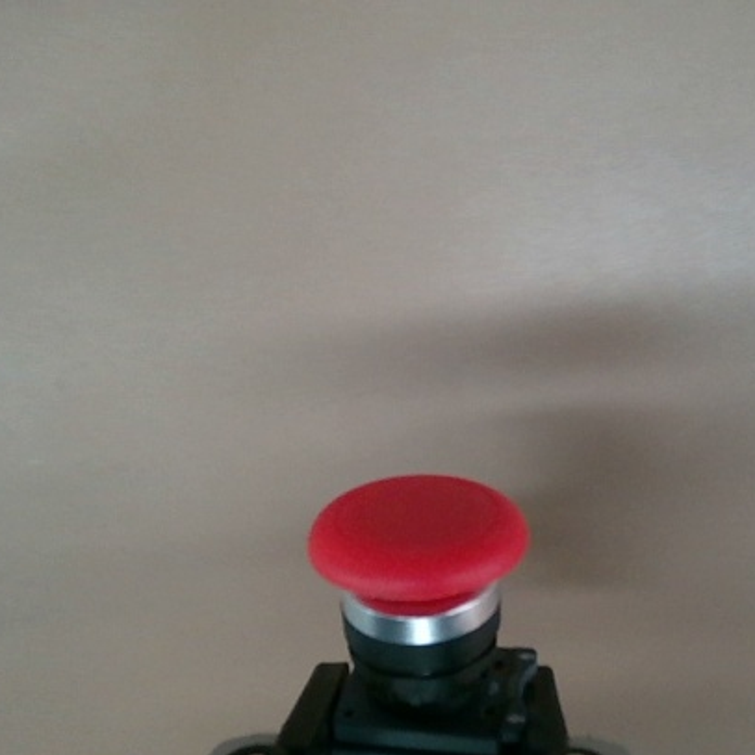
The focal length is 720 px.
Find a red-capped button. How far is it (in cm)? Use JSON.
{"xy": [409, 542], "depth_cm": 12.3}
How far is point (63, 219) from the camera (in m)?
0.33
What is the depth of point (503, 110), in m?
0.29
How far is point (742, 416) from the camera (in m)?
0.30
